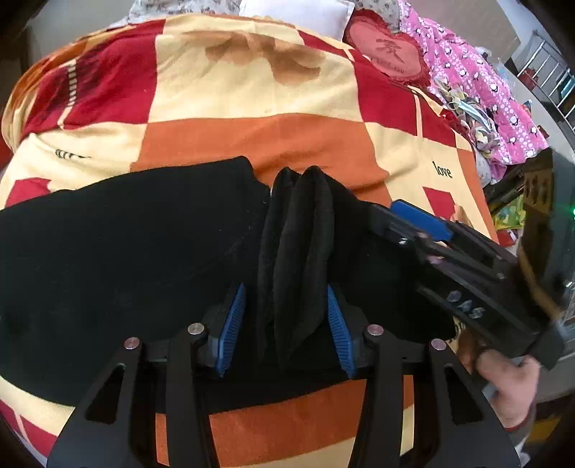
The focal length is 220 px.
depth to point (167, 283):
107 millimetres
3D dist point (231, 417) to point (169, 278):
88 millimetres
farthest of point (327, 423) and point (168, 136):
point (168, 136)
